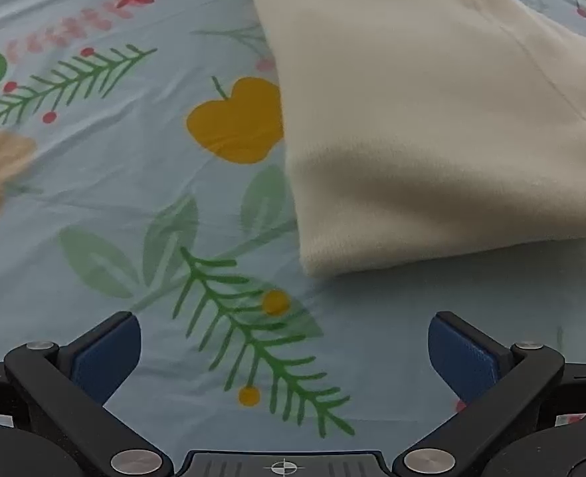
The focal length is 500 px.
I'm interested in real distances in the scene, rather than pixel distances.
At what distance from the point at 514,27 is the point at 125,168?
26.7 centimetres

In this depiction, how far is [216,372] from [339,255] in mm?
80

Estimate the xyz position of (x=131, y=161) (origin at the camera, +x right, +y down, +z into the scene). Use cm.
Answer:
(-9.3, -4.4, 27.5)

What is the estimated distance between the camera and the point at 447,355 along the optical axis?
0.129 meters

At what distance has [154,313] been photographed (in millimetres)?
238

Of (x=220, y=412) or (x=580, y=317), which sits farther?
(x=580, y=317)

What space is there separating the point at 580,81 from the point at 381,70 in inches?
5.39

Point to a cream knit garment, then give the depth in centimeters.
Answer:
(440, 103), 24.5 centimeters

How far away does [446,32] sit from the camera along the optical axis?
0.277m

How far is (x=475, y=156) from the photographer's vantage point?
229 mm

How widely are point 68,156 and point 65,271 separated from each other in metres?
0.075

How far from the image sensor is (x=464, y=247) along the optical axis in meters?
0.235

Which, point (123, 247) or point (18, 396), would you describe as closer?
point (18, 396)

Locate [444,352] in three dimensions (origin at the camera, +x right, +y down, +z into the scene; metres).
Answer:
(0.042, 0.032, 0.132)

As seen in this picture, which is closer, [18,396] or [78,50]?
[18,396]

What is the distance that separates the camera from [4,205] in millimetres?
255

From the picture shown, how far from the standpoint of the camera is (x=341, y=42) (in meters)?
0.262

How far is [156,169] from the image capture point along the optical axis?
10.79 inches
